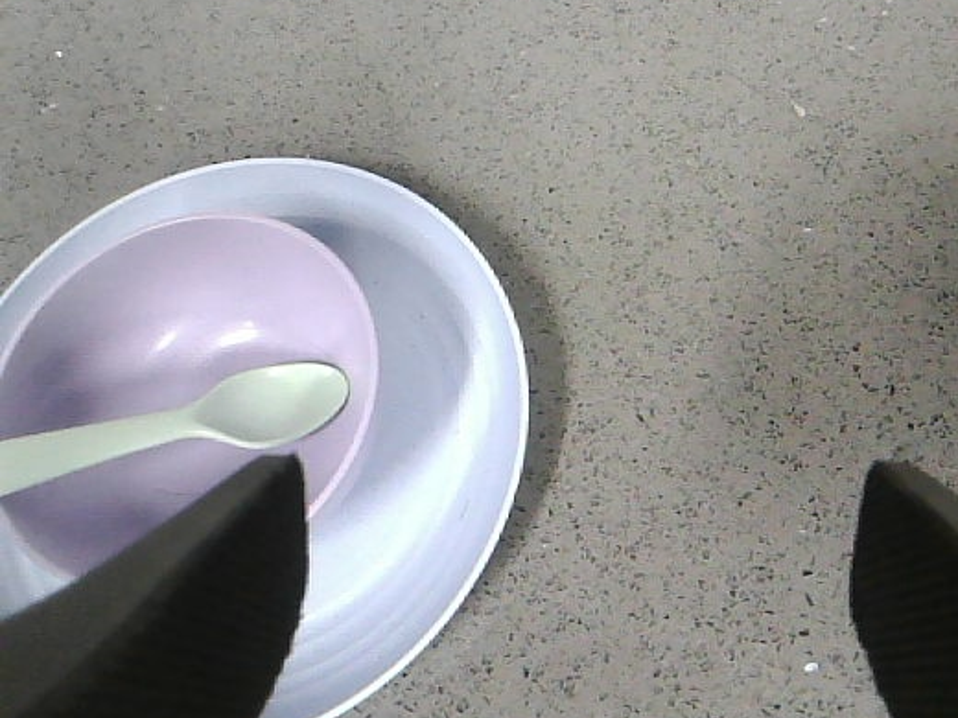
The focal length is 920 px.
> Q: in the end effector's frame, how should the end effector translate to align with the plate at [408, 532]?
64 mm to the left, 130 mm down
> tool tip to the spoon at [268, 407], distance please
250 mm
> Is the separation between the bowl at [190, 302] and the tool tip below 100 mm? (Y/N)
N
> How far does the hand need to go straight ahead to be even with the plate at [408, 532]?
177 mm
